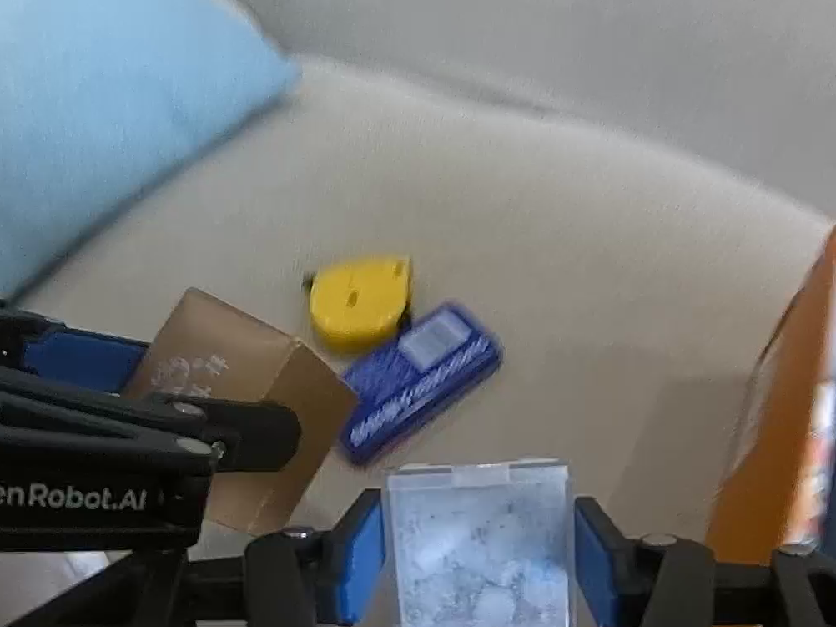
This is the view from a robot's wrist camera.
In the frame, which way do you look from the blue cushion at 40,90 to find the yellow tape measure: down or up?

down

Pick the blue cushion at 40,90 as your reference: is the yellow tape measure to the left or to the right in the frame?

right

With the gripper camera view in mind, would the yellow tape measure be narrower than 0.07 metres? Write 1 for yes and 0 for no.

1

